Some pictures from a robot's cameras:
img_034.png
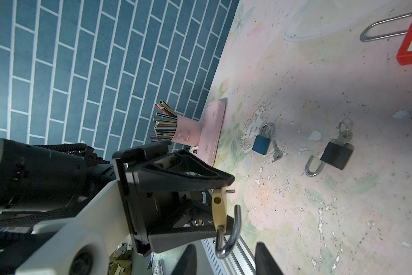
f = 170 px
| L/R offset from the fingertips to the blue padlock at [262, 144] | 9.0 centimetres to the right |
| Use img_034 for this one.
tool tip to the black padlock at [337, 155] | 22.3 centimetres |
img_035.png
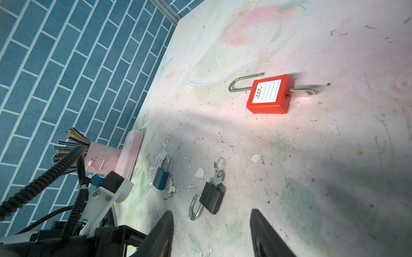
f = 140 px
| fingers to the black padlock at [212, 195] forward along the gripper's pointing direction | 7.8 centimetres |
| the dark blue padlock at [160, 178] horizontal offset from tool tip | 9.8 centimetres to the left |
